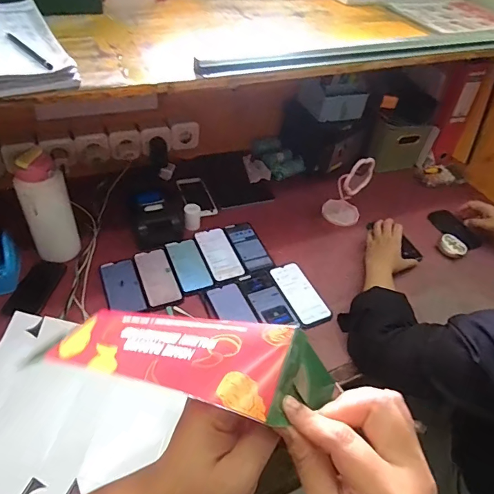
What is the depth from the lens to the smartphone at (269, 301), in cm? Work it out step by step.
Edge pixels: (259, 271), (292, 325)
Physical size across the line of sight ≈ 13.7 cm
Apparent size = √((292 - 259)² + (325 - 271)²) = 63 px
Focal length ≈ 400 px
Distance = focal length × physical size / apparent size = 400 × 13.7 / 63 = 87.0 cm
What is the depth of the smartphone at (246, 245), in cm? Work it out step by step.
Edge pixels: (236, 224), (261, 269)
Physical size across the line of sight ≈ 12.7 cm
Apparent size = √((261 - 236)² + (269 - 224)²) = 51 px
Distance = focal length × physical size / apparent size = 400 × 12.7 / 51 = 99.6 cm
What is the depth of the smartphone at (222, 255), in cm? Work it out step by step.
Edge pixels: (208, 230), (231, 279)
Physical size across the line of sight ≈ 12.8 cm
Apparent size = √((231 - 208)² + (279 - 230)²) = 54 px
Distance = focal length × physical size / apparent size = 400 × 12.8 / 54 = 94.8 cm
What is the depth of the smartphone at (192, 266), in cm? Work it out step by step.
Edge pixels: (180, 241), (199, 290)
Physical size across the line of sight ≈ 11.9 cm
Apparent size = √((199 - 180)² + (290 - 241)²) = 53 px
Distance = focal length × physical size / apparent size = 400 × 11.9 / 53 = 89.8 cm
